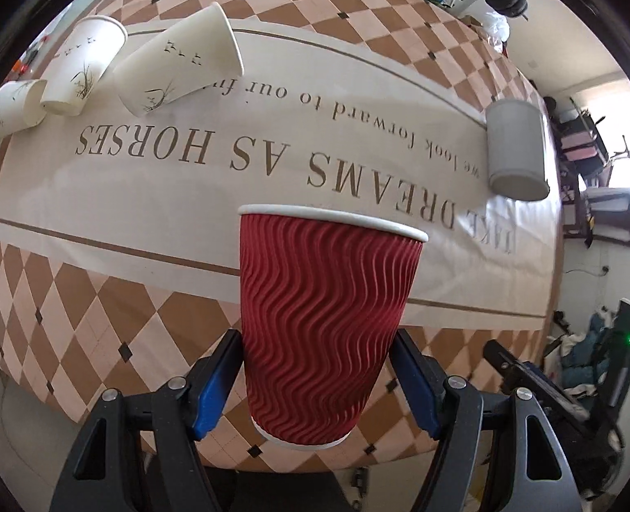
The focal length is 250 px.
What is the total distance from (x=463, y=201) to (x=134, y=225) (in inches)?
12.09

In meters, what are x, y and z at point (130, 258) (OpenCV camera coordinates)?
(-0.143, 0.000, 0.158)

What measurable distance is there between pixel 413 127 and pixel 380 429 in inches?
12.24

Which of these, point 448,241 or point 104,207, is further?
point 448,241

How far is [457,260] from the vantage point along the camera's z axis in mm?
228

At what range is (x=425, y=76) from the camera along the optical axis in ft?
0.717

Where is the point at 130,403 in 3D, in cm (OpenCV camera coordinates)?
(-6.5, 5.1, 5.9)

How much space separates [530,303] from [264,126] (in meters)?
0.418

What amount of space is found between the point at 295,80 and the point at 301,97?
2.1cm

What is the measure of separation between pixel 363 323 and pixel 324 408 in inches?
1.63

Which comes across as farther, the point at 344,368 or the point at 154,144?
the point at 154,144

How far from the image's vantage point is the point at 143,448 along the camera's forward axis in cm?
15.3

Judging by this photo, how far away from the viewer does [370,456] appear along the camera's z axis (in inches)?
8.34

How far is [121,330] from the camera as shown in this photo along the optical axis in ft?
0.508

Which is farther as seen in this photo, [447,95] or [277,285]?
[447,95]

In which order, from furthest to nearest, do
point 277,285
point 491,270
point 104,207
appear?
point 491,270 > point 104,207 > point 277,285

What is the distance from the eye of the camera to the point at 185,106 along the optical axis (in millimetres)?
163

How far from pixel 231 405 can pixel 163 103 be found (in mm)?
252

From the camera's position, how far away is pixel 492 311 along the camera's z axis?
9.73 inches

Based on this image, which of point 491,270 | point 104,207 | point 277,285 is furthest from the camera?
point 491,270

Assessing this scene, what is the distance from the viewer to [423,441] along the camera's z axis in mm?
230

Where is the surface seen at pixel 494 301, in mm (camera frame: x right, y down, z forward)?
(219, 54, 248)

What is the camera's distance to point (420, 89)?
0.709 ft
